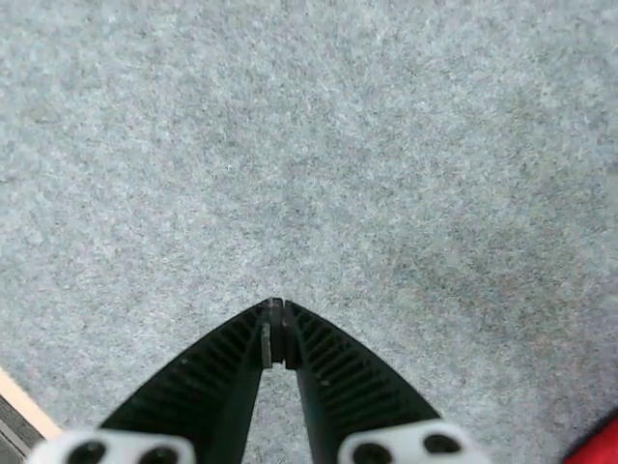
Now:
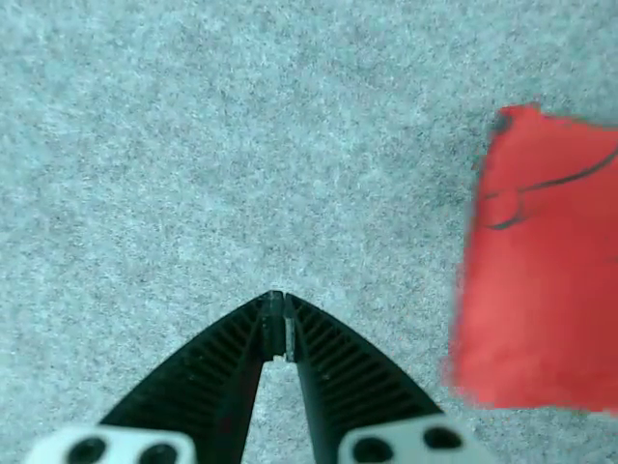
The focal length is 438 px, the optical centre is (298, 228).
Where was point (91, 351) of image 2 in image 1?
hidden
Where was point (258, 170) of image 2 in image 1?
[517, 249]
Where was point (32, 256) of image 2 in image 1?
[249, 236]
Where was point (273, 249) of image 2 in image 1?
[490, 328]
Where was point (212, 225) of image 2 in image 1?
[444, 282]
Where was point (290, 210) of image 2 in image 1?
[527, 298]
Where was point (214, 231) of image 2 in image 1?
[443, 288]
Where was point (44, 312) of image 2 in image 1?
[230, 295]
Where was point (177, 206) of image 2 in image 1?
[420, 249]
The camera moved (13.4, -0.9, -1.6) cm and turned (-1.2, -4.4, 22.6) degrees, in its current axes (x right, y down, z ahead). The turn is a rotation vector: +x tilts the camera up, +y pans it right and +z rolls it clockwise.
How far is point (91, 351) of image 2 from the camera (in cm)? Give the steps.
In image 1: hidden, so can't triangulate
Estimated depth ≈ 24.3 cm
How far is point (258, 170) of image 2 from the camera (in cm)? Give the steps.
In image 1: (517, 249)
Lens distortion: small
With the camera's turn undone = (517, 249) rotated by (1.2, 4.4, -22.6) degrees = (549, 144)
Shift in x = 549 - 258 = 291 px
Pixels from centre = 549 - 298 = 251 px
Depth = (focal length * move right - pixels from centre * move ahead) / shift = (438 * 13.4 - 251 * (-1.6)) / 291 = (5869.2 - (-401.6)) / 291 = 6270.8 / 291 = 21.5 cm
